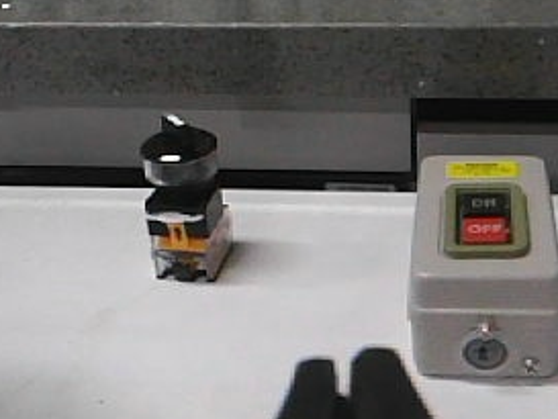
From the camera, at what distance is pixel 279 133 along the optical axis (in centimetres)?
53.7

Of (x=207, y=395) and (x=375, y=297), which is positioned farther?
(x=375, y=297)

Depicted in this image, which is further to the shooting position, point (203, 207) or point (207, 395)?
point (203, 207)

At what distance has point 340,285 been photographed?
0.46 metres

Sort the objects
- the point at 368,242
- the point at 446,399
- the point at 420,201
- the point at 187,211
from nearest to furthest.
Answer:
the point at 446,399 < the point at 420,201 < the point at 187,211 < the point at 368,242

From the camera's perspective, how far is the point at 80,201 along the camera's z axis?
0.55 meters

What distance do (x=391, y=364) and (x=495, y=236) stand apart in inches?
11.35

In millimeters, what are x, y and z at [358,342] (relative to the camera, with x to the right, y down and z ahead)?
(34, 56, 424)

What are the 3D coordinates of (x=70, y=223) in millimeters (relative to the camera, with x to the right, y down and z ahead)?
(-108, 7, 531)

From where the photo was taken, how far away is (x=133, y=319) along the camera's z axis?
451mm

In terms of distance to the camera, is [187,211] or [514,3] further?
[514,3]

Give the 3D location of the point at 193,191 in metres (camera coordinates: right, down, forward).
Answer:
(-0.038, -0.008, 0.451)

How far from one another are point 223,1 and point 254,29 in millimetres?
47

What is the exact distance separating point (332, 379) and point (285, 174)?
44.5 centimetres

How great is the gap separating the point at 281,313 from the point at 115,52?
166 mm

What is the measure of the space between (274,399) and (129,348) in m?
0.07

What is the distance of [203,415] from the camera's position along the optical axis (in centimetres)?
39.3

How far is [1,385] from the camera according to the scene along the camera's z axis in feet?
1.38

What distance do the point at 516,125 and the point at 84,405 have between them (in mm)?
252

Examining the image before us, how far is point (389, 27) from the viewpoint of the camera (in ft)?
1.58

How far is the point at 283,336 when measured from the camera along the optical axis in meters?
0.43

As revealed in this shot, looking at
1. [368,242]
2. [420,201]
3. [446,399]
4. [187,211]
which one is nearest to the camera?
[446,399]

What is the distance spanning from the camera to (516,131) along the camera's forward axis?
0.51 m
